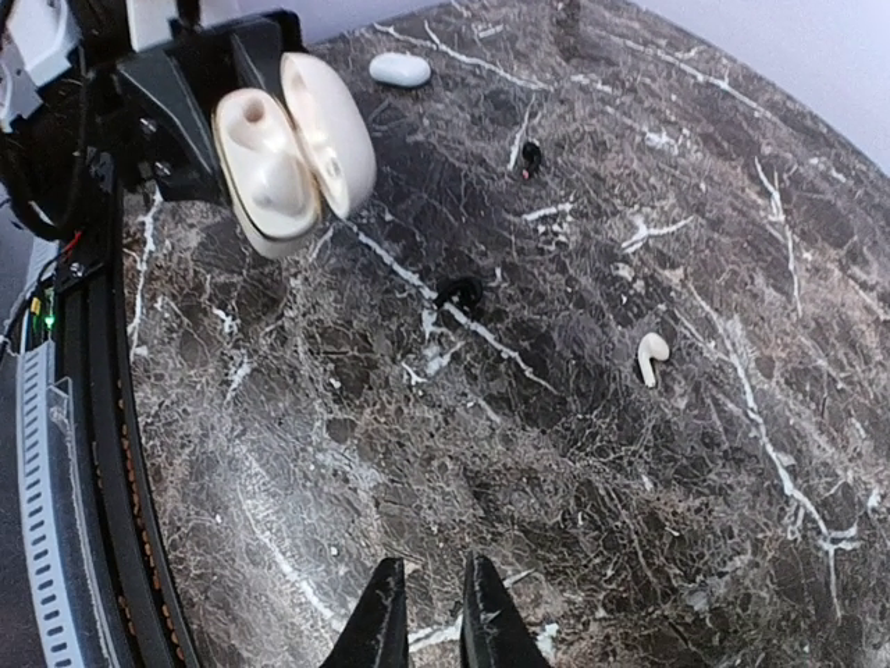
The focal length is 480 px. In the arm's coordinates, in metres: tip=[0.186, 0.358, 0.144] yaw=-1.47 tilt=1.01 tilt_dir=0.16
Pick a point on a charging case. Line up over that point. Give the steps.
Charging case: pixel (303, 153)
Spot straight below the gripper: (460, 590)
Gap right in the image: about -0.034 m
Gap up in the image: about 0.107 m
Image right, in the arm's axes = (cos(yaw), sin(yaw)) = (cos(-1.47), sin(-1.47)) = (0.101, -0.995)
Image up, in the arm's axes = (-sin(yaw), cos(yaw)) = (0.995, 0.101)
Move = gap right * image right + gap up * image up = -0.034 * (0.101, -0.995) + 0.107 * (0.995, 0.101) = (0.103, 0.045) m
New position = tip + move = (0.186, 0.358) + (0.103, 0.045) = (0.289, 0.403) m
Length of the move = sqrt(0.103^2 + 0.045^2) = 0.112 m
Already lined up (within 0.02 m)? 0.112 >= 0.02, so no
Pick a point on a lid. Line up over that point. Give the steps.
Lid: pixel (331, 132)
Spot straight below the gripper: (460, 590)
Gap right in the image: about -0.023 m
Gap up in the image: about 0.103 m
Image right, in the arm's axes = (cos(yaw), sin(yaw)) = (cos(-1.47), sin(-1.47)) = (0.101, -0.995)
Image up, in the arm's axes = (-sin(yaw), cos(yaw)) = (0.995, 0.101)
Move = gap right * image right + gap up * image up = -0.023 * (0.101, -0.995) + 0.103 * (0.995, 0.101) = (0.100, 0.033) m
New position = tip + move = (0.186, 0.358) + (0.100, 0.033) = (0.286, 0.391) m
Length of the move = sqrt(0.100^2 + 0.033^2) = 0.105 m
Already lined up (within 0.02 m)? 0.105 >= 0.02, so no
